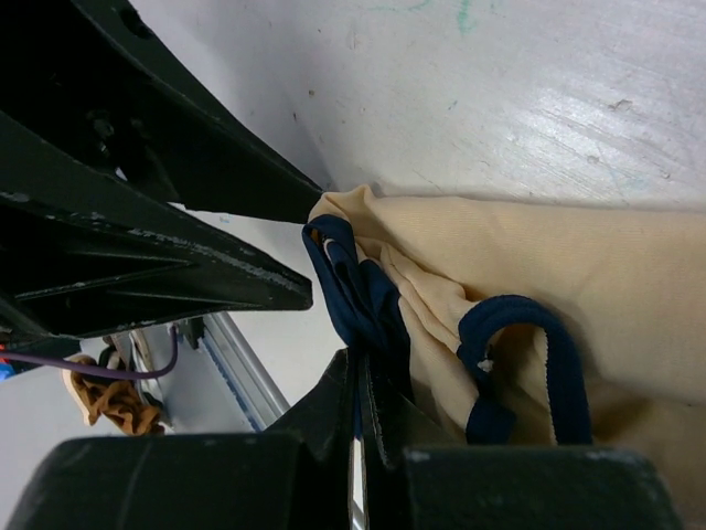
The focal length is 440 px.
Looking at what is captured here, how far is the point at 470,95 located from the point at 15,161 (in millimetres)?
98

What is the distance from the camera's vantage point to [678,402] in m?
0.08

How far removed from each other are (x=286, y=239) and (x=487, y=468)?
175mm

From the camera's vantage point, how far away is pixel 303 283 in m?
0.13

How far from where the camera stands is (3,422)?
194.1cm

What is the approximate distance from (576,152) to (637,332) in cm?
3.6

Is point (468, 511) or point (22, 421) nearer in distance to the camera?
point (468, 511)

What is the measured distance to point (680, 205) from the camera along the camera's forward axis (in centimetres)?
7.3

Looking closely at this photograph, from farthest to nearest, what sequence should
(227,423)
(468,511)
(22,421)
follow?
(22,421), (227,423), (468,511)

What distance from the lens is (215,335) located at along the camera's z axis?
347 millimetres

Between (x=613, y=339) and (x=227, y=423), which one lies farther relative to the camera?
(x=227, y=423)

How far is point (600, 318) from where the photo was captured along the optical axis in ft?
0.26

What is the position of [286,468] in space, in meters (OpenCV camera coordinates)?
(-0.006, 0.015, 0.033)

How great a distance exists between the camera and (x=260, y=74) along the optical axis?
17.2 centimetres

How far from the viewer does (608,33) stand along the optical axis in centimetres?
7.4

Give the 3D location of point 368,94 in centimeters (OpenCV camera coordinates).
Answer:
(0.2, -5.2, 12.6)

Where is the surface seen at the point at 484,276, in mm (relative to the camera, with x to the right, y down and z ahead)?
(28, 1, 100)

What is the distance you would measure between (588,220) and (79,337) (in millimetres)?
143

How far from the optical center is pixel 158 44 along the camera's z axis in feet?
0.41

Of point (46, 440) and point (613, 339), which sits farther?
point (46, 440)

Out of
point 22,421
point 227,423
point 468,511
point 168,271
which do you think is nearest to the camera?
point 468,511

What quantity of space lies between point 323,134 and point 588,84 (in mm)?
91

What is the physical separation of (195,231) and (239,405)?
0.25 metres
